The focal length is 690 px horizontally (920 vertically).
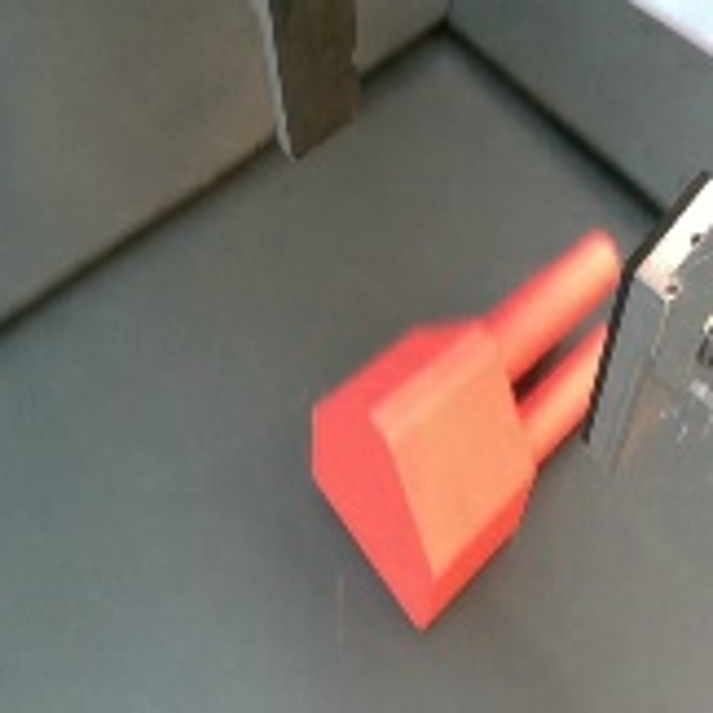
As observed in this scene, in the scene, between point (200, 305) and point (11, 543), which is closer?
point (11, 543)

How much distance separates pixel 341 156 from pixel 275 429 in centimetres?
10.5

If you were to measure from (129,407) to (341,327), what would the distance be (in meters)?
0.075

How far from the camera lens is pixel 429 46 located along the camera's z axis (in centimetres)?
33.3

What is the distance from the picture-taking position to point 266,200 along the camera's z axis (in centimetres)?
28.4

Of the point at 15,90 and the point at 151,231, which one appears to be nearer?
the point at 15,90

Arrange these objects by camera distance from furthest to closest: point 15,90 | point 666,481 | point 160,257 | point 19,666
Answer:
point 160,257, point 15,90, point 666,481, point 19,666

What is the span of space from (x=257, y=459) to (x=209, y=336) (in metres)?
0.044

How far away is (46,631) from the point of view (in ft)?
0.667

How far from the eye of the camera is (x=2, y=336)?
0.253 m

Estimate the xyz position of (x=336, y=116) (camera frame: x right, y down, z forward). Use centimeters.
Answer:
(-0.5, -4.4, 17.1)

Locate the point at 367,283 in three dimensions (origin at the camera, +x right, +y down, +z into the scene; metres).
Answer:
(0.005, -0.021, 0.264)

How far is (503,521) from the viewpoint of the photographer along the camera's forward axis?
19.4 centimetres

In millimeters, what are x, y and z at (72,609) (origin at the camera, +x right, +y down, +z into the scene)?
(-83, 56, 206)

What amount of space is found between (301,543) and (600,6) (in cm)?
21.1

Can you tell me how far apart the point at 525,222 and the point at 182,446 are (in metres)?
0.149

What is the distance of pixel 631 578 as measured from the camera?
206mm

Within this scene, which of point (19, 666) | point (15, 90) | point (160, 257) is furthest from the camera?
point (160, 257)

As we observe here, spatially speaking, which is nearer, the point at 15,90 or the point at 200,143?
the point at 15,90

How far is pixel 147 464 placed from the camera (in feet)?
0.749

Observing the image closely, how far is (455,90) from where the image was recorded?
317 mm

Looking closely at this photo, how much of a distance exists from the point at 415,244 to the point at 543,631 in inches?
4.89

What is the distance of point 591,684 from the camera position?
19.1 cm
